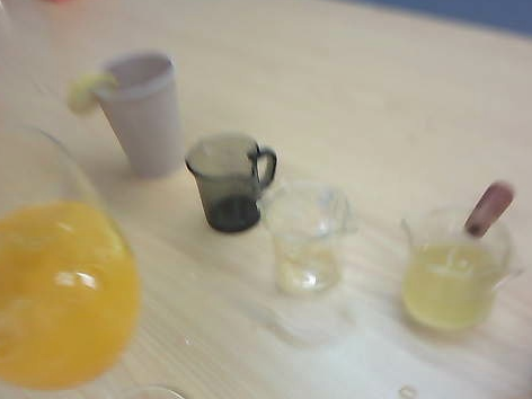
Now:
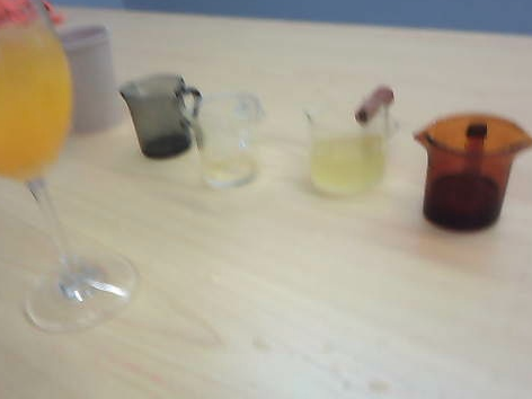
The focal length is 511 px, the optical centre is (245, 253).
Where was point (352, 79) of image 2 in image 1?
[454, 124]
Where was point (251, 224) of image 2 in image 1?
[330, 365]
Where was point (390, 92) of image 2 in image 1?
[510, 194]
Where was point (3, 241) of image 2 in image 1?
hidden
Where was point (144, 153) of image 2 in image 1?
[209, 224]
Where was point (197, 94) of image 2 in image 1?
[274, 157]
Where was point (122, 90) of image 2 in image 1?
[188, 159]
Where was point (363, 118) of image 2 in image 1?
[474, 233]
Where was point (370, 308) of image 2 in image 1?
out of view
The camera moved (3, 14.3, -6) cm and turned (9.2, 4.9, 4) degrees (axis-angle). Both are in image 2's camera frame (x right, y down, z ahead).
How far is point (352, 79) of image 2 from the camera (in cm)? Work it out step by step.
Same point in image 1: (454, 124)
Lens distortion: small
Corrected for the turn = (454, 124) rotated by (-9.2, -4.9, -4) degrees = (393, 199)
Disparity in y = 199 - 79 = 120 px
Pixels from centre = 199 - 253 = -54 px
Depth = (focal length × move down - pixels from centre × move ahead) / disparity = (511 × 14.3 - (-54) × (-6)) / 120 = (7307.3 - 324) / 120 = 6983.3 / 120 = 58.2 cm
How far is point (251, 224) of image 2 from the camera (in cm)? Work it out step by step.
Same point in image 1: (330, 365)
Lens distortion: small
Corrected for the turn = (330, 365) rotated by (-9.2, -4.9, -4) degrees = (299, 448)
Disparity in y = 448 - 224 = 224 px
Pixels from centre = 448 - 253 = 195 px
Depth = (focal length × move down - pixels from centre × move ahead) / disparity = (511 × 14.3 - 195 × (-6)) / 224 = (7307.3 - (-1170)) / 224 = 8477.3 / 224 = 37.8 cm
